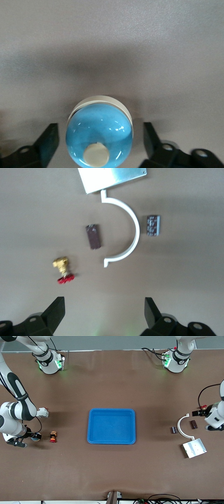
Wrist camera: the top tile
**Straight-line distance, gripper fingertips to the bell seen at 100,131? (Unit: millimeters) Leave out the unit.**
43

